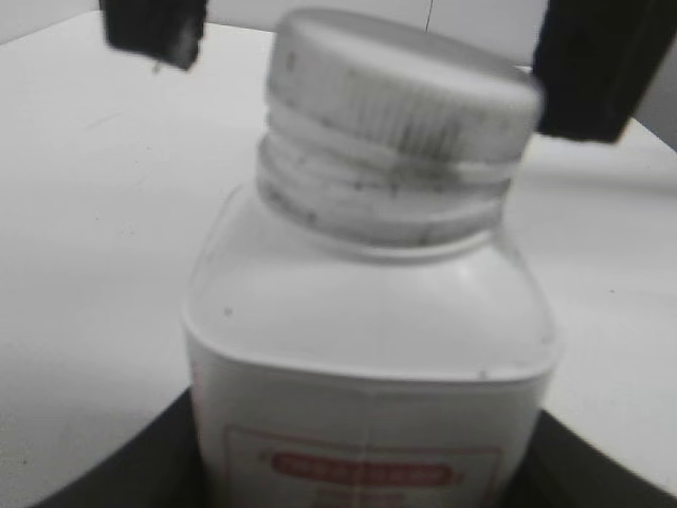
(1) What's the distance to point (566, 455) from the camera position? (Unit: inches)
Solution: 3.1 inches.
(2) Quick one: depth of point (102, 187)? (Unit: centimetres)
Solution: I'd say 28.5 centimetres.
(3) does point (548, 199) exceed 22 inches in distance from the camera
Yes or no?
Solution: No.
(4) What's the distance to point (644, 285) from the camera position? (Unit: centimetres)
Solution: It's roughly 26.5 centimetres from the lens.
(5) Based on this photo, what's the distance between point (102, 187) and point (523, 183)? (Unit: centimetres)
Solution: Straight line: 26.2 centimetres.
